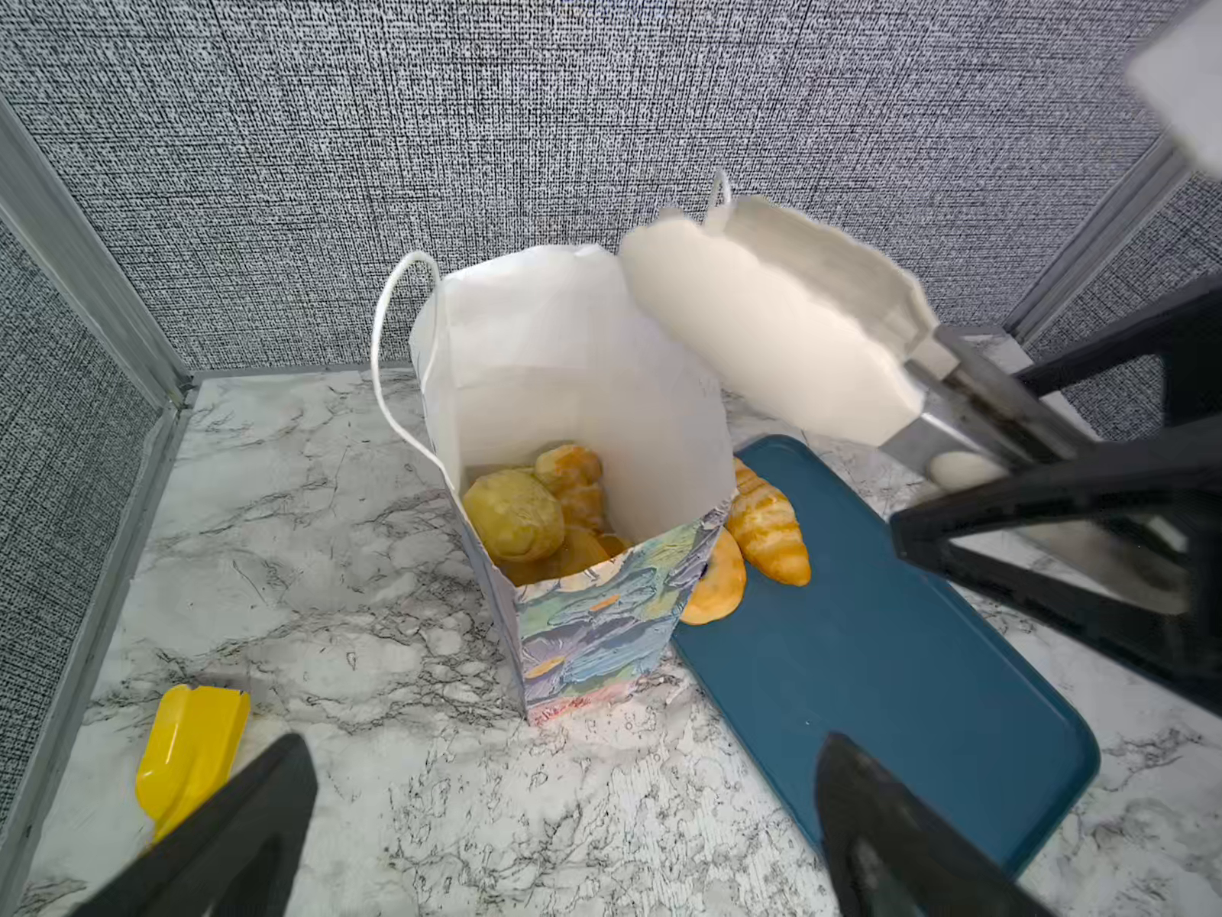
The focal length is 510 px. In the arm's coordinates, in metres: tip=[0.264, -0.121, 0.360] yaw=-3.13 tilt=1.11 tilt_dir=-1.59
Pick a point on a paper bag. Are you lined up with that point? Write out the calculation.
Paper bag: pixel (596, 627)
Where the gripper would land if lowered straight down: (521, 851)
Offset right in the image ≈ 0.037 m
Offset up in the image ≈ 0.091 m
Image right, in the arm's axes = (cos(yaw), sin(yaw)) = (cos(-3.13), sin(-3.13)) = (-1.000, -0.012)
Image up, in the arm's axes = (-sin(yaw), cos(yaw)) = (0.012, -1.000)
Move = offset right * image right + offset up * image up = 0.037 * (-1.000, -0.012) + 0.091 * (0.012, -1.000) = (-0.036, -0.091) m
Target = tip + move = (0.264, -0.121) + (-0.036, -0.091) = (0.228, -0.212) m
Length of the move = sqrt((-0.036)^2 + (-0.091)^2) = 0.098 m
Lined up (within 0.02 m)? 0.098 >= 0.02, so no
